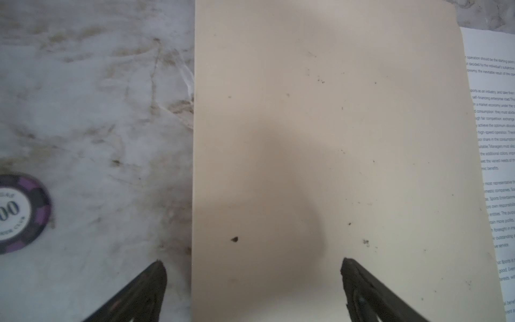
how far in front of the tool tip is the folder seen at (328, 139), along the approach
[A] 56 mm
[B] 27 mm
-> [A] 56 mm
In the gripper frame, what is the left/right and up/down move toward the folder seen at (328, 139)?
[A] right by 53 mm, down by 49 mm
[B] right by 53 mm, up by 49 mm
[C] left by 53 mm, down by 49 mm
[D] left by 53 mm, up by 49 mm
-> [B] right by 53 mm, up by 49 mm
